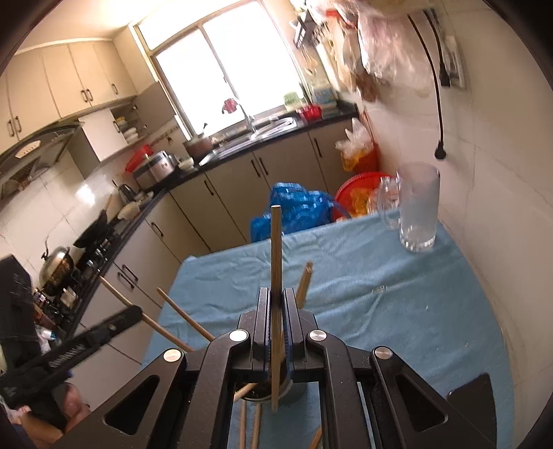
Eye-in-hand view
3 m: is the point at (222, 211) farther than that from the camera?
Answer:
no
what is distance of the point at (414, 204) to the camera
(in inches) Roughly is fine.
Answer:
around 12 in
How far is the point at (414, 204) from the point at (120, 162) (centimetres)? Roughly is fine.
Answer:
around 220 cm
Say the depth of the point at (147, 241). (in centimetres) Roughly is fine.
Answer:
around 116 cm
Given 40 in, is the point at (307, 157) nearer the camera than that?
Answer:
no
